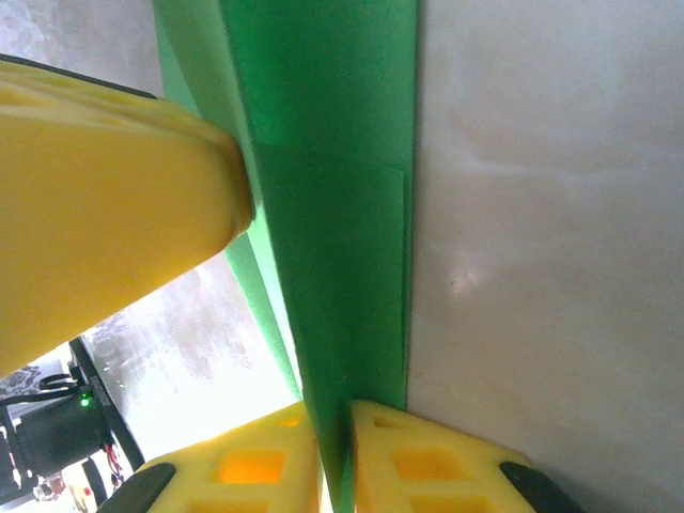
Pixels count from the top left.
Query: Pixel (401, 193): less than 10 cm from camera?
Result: yes
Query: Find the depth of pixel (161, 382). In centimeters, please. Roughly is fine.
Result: 23 cm
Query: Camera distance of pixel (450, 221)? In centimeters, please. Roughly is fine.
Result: 6 cm
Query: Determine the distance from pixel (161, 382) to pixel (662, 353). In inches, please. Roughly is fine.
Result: 9 in
